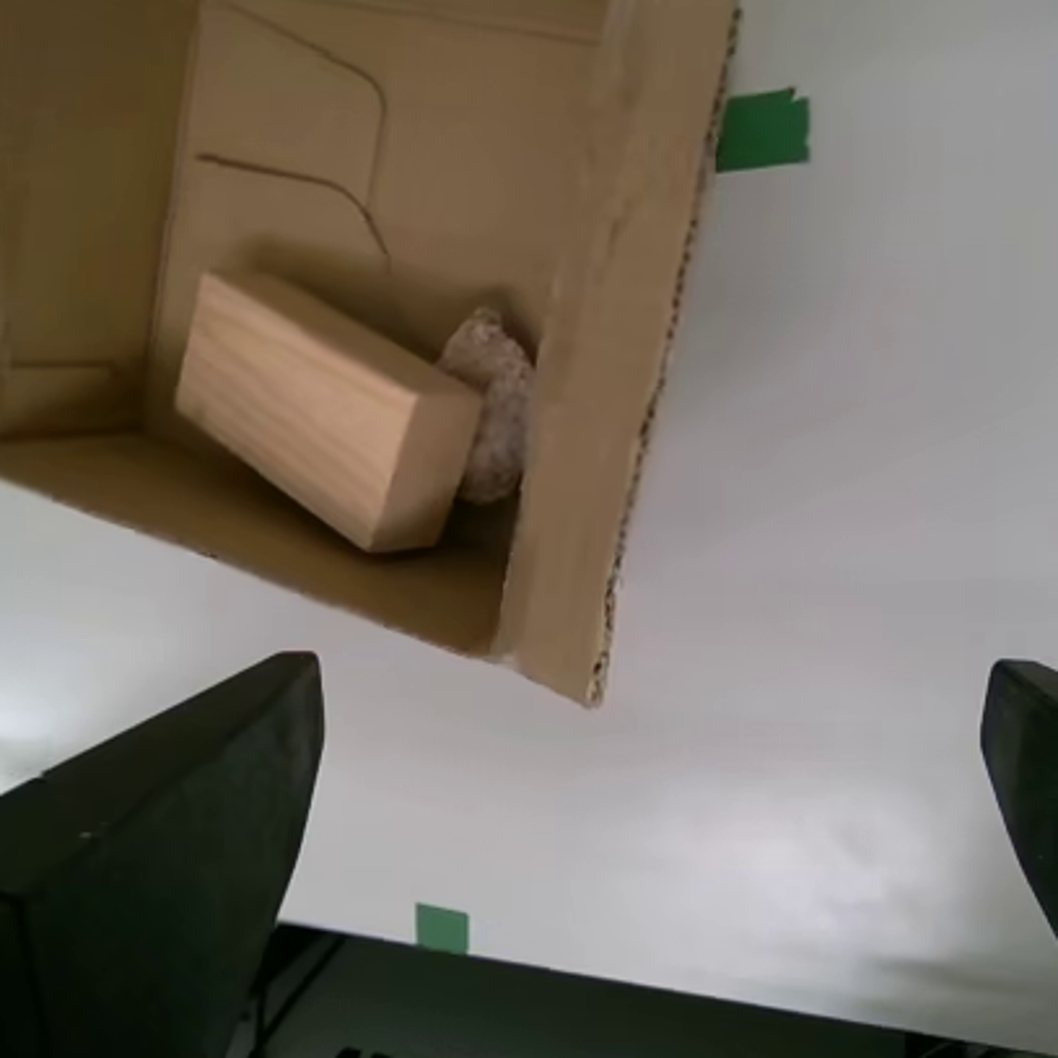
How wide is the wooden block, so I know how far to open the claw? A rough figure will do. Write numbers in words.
Seven centimetres.
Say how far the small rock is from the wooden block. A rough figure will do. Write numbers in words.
Six centimetres.
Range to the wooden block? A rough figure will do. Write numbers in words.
Thirty-five centimetres.
